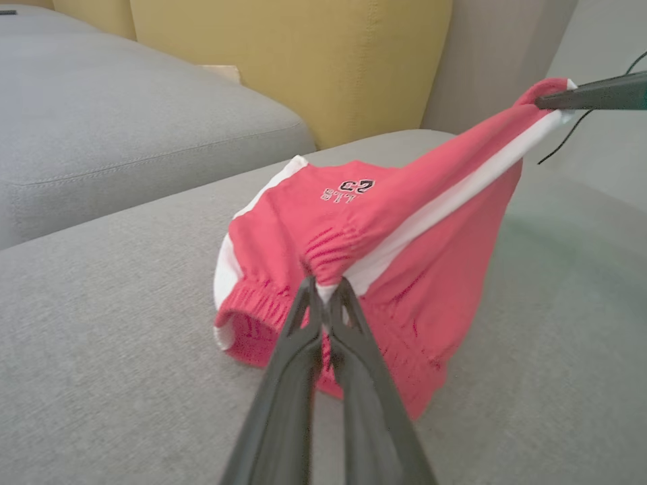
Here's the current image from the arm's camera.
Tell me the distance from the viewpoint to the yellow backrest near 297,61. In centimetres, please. Roughly 72.3 centimetres.
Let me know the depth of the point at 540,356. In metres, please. Roughly 0.219 metres.
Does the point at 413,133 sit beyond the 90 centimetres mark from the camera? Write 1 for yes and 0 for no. 0
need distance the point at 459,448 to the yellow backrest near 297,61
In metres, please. Roughly 0.759 metres.
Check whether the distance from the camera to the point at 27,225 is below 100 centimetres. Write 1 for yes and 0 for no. 1
